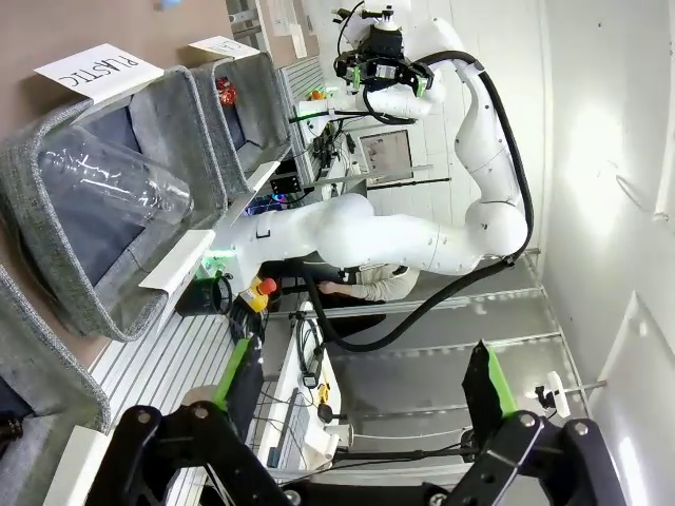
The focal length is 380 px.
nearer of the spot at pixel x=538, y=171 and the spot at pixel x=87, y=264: spot at pixel x=87, y=264
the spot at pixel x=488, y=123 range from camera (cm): 66
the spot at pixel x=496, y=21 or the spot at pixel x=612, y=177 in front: spot at pixel x=612, y=177
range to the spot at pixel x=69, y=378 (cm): 23
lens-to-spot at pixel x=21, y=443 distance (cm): 23
